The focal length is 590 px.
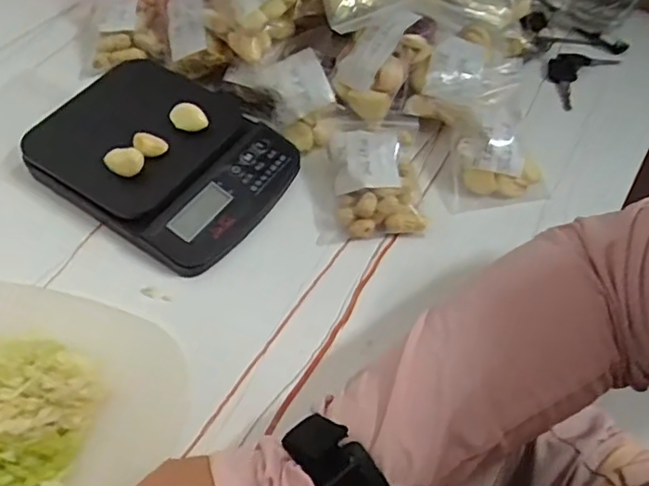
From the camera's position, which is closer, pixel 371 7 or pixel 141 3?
pixel 371 7

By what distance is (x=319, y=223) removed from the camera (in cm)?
43.3

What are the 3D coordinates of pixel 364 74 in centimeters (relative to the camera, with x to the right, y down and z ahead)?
(3.1, -12.8, 44.7)

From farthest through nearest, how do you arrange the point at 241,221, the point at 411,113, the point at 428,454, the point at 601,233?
the point at 411,113, the point at 241,221, the point at 601,233, the point at 428,454

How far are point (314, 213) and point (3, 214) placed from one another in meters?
0.229

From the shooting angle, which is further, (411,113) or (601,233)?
(411,113)

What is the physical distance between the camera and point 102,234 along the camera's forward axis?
42.1cm

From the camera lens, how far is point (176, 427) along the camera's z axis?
1.220 feet

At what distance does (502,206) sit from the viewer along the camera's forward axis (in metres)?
0.449

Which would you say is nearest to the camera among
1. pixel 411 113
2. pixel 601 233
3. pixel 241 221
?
pixel 601 233

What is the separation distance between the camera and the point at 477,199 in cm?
44.6

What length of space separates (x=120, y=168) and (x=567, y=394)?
12.53 inches

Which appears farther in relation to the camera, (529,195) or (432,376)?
(529,195)

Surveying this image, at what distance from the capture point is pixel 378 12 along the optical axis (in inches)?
17.78

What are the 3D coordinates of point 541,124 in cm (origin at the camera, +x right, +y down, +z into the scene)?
(17.9, -9.7, 48.2)

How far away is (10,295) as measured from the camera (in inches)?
15.45

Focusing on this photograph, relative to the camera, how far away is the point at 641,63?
1.781 ft

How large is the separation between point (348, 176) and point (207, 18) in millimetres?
183

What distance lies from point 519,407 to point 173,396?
0.686 ft

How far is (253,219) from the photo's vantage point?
42.0 centimetres

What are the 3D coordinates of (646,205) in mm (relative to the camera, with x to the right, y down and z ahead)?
(184, -21, 336)

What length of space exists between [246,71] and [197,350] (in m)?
0.231

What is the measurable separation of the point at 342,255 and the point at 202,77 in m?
0.202
